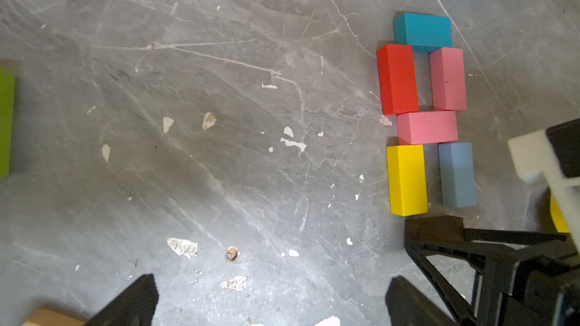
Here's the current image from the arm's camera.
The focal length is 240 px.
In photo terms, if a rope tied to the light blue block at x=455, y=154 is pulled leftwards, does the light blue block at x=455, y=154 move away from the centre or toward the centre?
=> Toward the centre.
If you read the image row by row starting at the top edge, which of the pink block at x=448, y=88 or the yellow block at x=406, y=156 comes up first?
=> The pink block.
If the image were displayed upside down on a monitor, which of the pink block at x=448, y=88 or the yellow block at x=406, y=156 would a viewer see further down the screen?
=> The pink block.
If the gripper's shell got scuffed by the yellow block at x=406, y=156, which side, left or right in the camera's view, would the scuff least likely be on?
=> Left.
